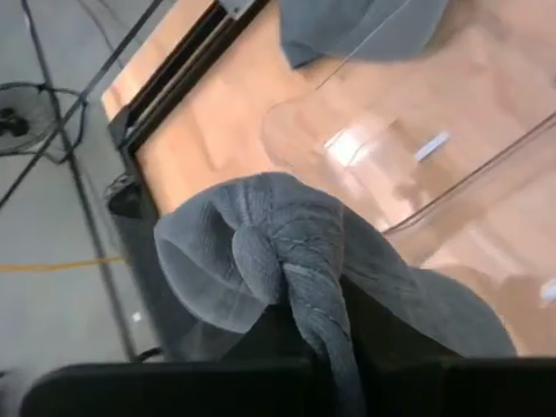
> Camera distance of the spot at pixel <280, 248>?
0.08 m
> Work out which of the spot at pixel <52, 177> and the spot at pixel <14, 59> is closer to the camera.
the spot at pixel <52, 177>
> Need depth of the spot at pixel <178, 314> from the camera.
0.52 m
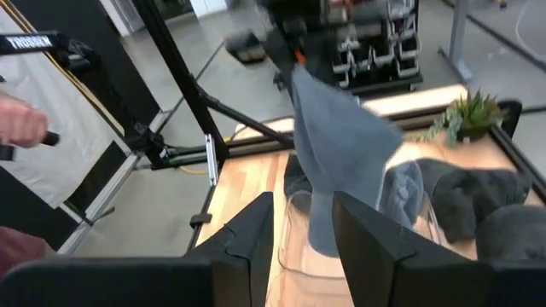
> Camera distance of the spot at pixel <76, 159>?
2.27 m
> Work out which of the spot at pixel <122, 13> and the spot at pixel <336, 260> is closer to the camera.
the spot at pixel <336, 260>
> Need depth of the spot at pixel <528, 189> from the camera.
0.50 m
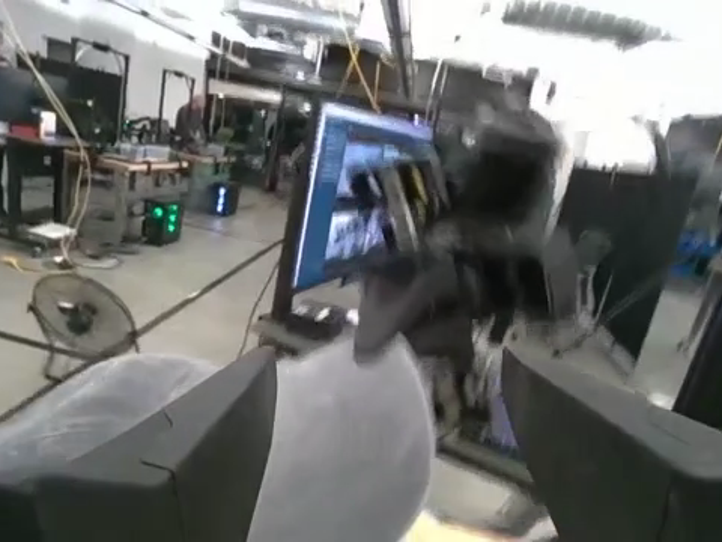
> Camera distance of the spot at pixel <2, 157>?
3.80 m
> Work out which of the spot at pixel <418, 350> and the spot at pixel <679, 473> is closer to the camera.
the spot at pixel <679, 473>
> Need depth of the spot at pixel <621, 453> from the camera.
0.07 m
